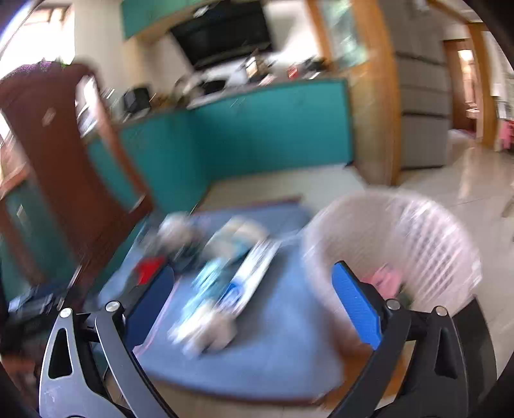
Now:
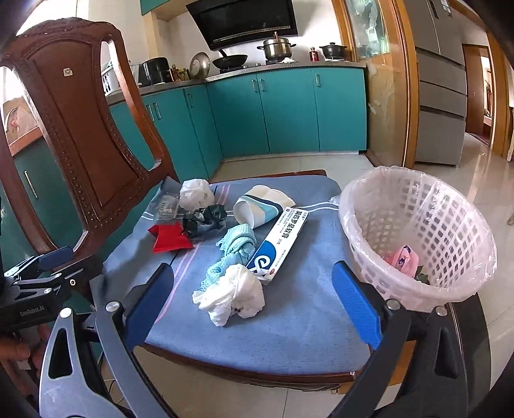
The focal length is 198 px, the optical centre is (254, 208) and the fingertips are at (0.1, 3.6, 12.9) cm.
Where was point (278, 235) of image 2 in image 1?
[248, 270]
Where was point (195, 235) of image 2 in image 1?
[175, 271]
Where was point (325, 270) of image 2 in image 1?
[293, 300]
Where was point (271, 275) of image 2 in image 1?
[241, 308]
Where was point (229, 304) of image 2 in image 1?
[201, 336]
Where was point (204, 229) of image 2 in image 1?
[184, 264]
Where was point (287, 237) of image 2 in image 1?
[256, 271]
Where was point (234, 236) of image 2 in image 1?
[207, 273]
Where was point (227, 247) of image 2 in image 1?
[202, 283]
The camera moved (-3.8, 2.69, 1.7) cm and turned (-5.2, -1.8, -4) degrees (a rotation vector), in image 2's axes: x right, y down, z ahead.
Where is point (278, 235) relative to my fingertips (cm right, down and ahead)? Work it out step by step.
Same point in image 1: (248, 270)
Lens distortion: small
With the camera's turn undone = (248, 270) rotated by (5.2, 1.8, 4) degrees = (251, 250)
Parallax in x = 251 - 278 = -27 px
Pixels from centre = 251 - 254 = -3 px
Depth = (focal length * move right - pixels from centre * move ahead) / parallax = (198 * (-3.8) - (-3) * 1.7) / (-27) = (-752.4 - (-5.1)) / (-27) = -747.3 / (-27) = 27.7 cm
Right of the camera = (x - centre x) * depth / focal length = (278 - 254) * 27.7 / 198 = 3.4 cm
Down from the camera = (y - centre y) * depth / focal length = (235 - 208) * 27.7 / 198 = 3.8 cm
From the fingertips = (right, down, depth) - fingertips = (3.4, 3.8, 27.7) - (0.1, 3.6, 12.9) = (3.3, 0.2, 14.8) cm
Would closing now pinch that exact spot? no
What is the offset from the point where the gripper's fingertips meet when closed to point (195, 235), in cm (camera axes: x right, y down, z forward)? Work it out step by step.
Same point in image 1: (175, 271)
Lens distortion: too large to triangulate
Estimated depth ≈ 31.9 cm
Right of the camera ≈ -9.9 cm
Down from the camera ≈ 4.5 cm
From the fingertips = (right, down, depth) - fingertips = (-9.9, 4.5, 31.9) - (0.1, 3.6, 12.9) = (-10.0, 0.9, 19.0) cm
Would closing now pinch that exact spot? no
